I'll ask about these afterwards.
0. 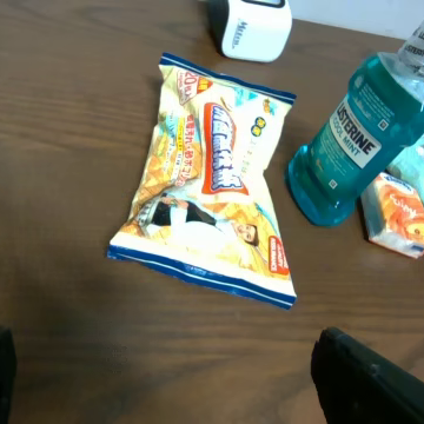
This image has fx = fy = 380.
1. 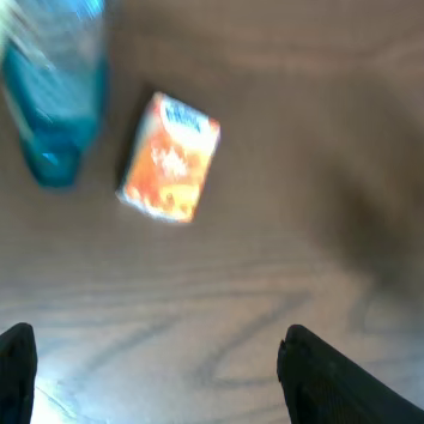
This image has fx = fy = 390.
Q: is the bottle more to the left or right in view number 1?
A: left
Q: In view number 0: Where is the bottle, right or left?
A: right
